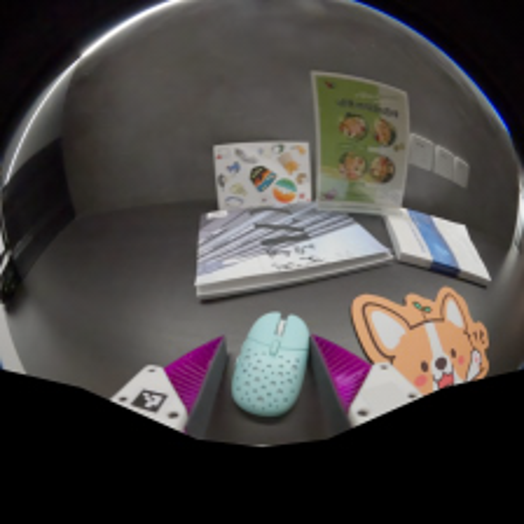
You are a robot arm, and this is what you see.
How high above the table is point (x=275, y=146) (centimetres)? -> 13.9 cm
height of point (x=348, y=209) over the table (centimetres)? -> 1.8 cm
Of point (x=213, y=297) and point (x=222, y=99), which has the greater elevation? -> point (x=222, y=99)
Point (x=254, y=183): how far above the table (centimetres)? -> 6.1 cm
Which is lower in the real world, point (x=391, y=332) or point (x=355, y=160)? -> point (x=391, y=332)
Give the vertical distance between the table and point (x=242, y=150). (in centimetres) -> 13.4 cm
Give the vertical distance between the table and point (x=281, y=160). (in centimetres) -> 10.7 cm
